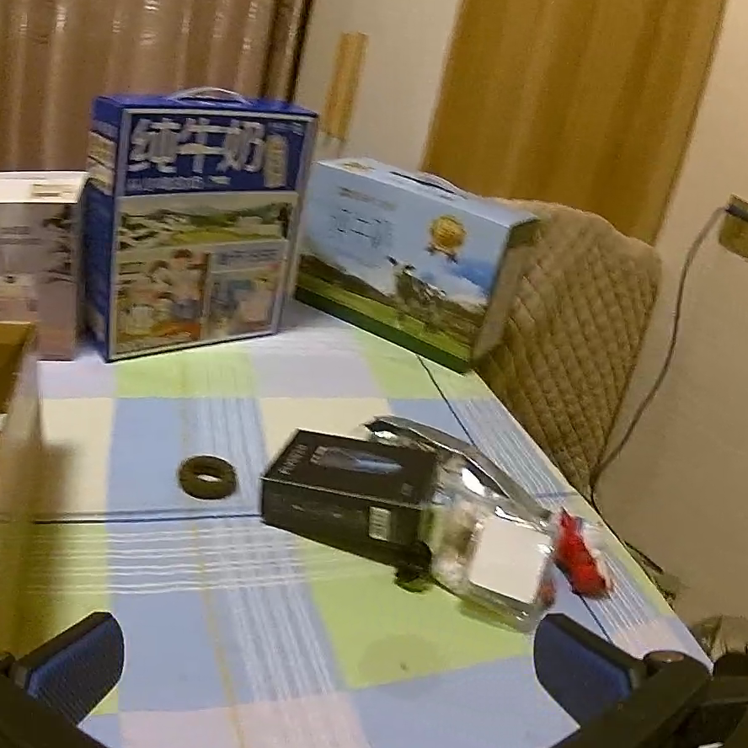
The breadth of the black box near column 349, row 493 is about 8.9 centimeters.
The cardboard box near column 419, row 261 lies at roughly 74.2 centimeters from the camera.
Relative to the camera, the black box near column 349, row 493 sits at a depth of 46.3 centimeters.
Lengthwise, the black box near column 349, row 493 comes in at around 12.6 centimeters.
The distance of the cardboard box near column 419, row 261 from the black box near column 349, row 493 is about 40.0 centimeters.
